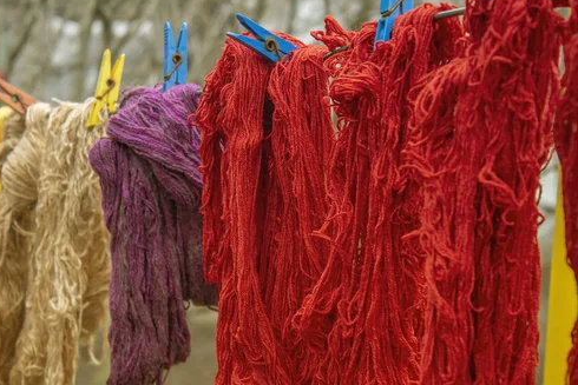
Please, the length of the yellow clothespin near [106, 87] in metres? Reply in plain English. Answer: I'd put the yellow clothespin near [106, 87] at 0.08 metres.
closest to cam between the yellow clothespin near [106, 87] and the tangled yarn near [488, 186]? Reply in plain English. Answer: The nearer one is the tangled yarn.
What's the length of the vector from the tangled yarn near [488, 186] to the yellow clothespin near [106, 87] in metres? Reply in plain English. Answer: Best guess: 0.51 metres.
